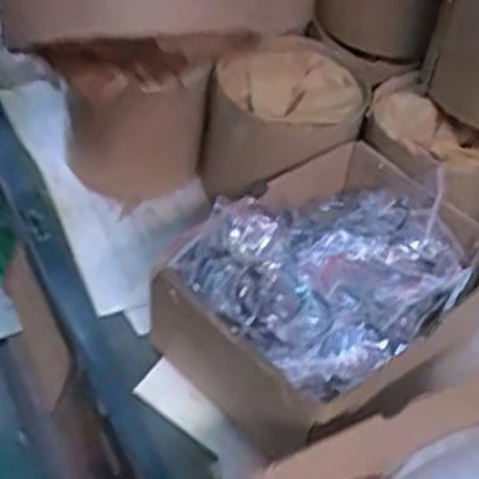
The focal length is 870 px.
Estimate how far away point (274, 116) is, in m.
0.67
